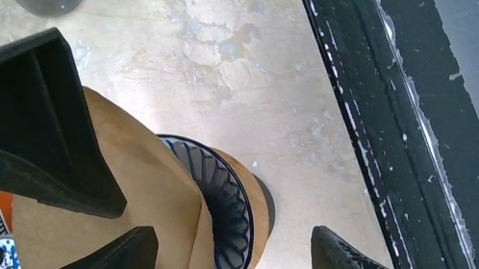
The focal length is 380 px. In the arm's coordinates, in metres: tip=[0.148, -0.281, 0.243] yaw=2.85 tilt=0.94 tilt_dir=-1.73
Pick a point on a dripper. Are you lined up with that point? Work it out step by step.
Dripper: at (228, 257)
Where the gripper would land if lowered vertically: (247, 230)
Offset right in the image ≈ -0.010 m
Offset up in the image ≈ -0.015 m
Image right, in the arm's axes = (cos(yaw), sin(yaw)) = (cos(2.85), sin(2.85)) = (-0.958, 0.287)
Image up, in the arm's axes = (-sin(yaw), cos(yaw)) = (-0.287, -0.958)
Move = offset right · image right + offset up · image up = -0.010 · (-0.958, 0.287) + (-0.015) · (-0.287, -0.958) = (0.014, 0.011) m
New position = tip + move = (0.148, -0.281) + (0.014, 0.011) = (0.162, -0.270) m
Length of the move = √(0.014² + 0.011²) = 0.018 m
Lined up (within 0.02 m)? 0.018 < 0.02, so yes
